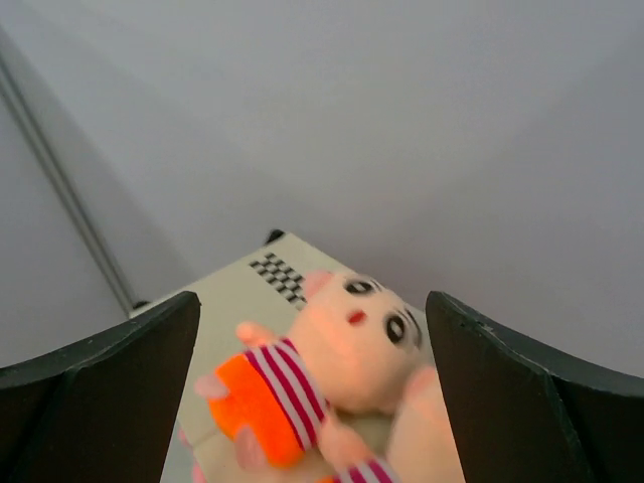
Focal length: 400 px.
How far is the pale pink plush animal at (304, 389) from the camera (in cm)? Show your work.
Actual size ≈ 15.6 cm
Opposite edges: (234, 441), (410, 312)
Apparent size = √((410 − 234)² + (441 − 312)²) = 218 px
Distance = focal length × actual size ÷ apparent size = 400 × 15.6 ÷ 218 = 28.6 cm
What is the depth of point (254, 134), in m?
0.584
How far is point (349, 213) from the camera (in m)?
0.599
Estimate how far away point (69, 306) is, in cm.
83.7
